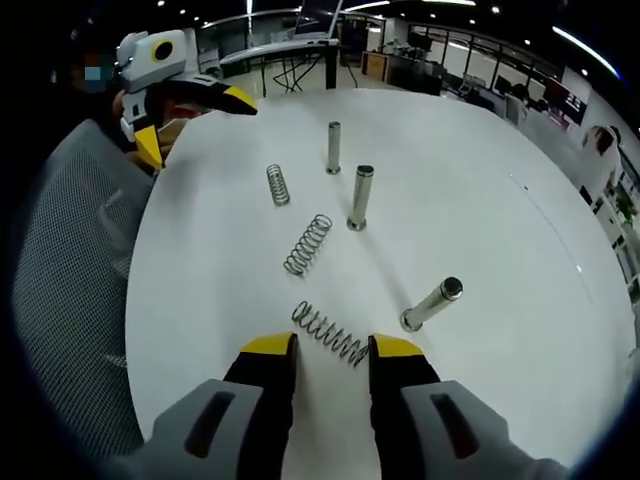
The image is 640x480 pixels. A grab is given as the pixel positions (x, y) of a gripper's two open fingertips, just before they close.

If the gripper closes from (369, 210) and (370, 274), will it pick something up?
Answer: No

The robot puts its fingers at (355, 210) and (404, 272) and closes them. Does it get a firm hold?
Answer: No

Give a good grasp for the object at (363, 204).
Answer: [[331, 186], [392, 217]]

